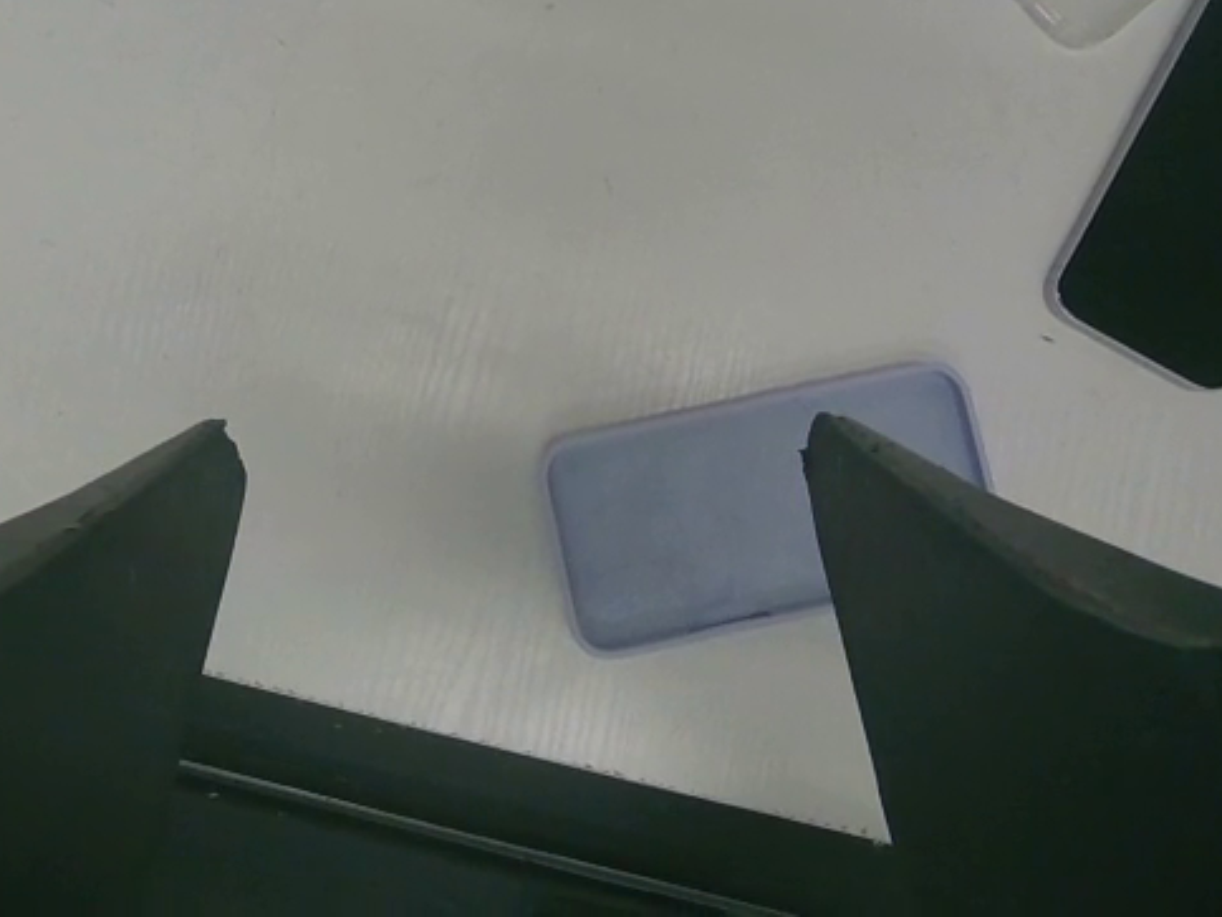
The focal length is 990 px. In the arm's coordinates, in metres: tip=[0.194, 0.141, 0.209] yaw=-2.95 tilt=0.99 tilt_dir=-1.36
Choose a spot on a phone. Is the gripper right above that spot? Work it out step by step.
Phone: pixel (1198, 228)
Spot straight below the gripper: (539, 436)
Offset right in the picture ~ 0.230 m
Offset up in the picture ~ 0.073 m
Picture right, in the arm's axes = (cos(yaw), sin(yaw)) = (cos(-2.95), sin(-2.95)) = (-0.982, -0.190)
Picture up, in the arm's axes = (-sin(yaw), cos(yaw)) = (0.190, -0.982)
Move = offset right * picture right + offset up * picture up = 0.230 * (-0.982, -0.190) + 0.073 * (0.190, -0.982) = (-0.212, -0.115) m
Goal = tip + move = (0.194, 0.141) + (-0.212, -0.115) = (-0.018, 0.026) m
Distance to move = sqrt((-0.212)**2 + (-0.115)**2) = 0.241 m
Lined up (within 0.02 m)? 0.241 >= 0.02, so no
